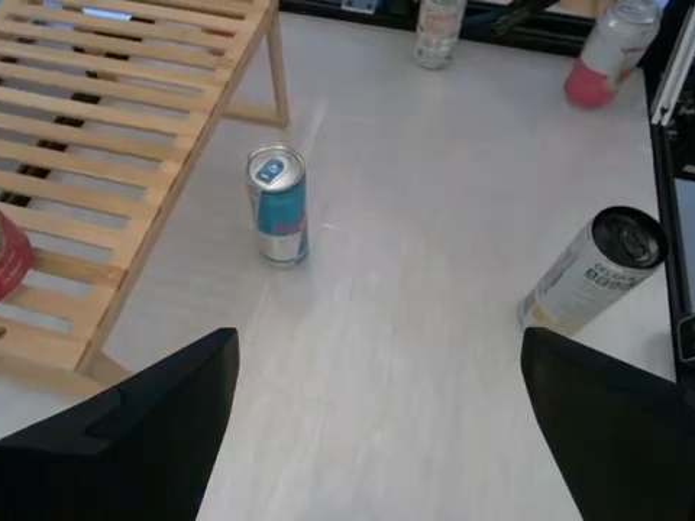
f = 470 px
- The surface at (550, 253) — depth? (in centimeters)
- 52.1cm
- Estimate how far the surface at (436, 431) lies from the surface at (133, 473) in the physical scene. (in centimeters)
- 39.9cm
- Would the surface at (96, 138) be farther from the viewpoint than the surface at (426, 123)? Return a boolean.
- False
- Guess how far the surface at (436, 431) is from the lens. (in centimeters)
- 42.4cm
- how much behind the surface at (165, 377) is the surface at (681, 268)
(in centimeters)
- 44.1cm
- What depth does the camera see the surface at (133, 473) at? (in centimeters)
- 6.2cm
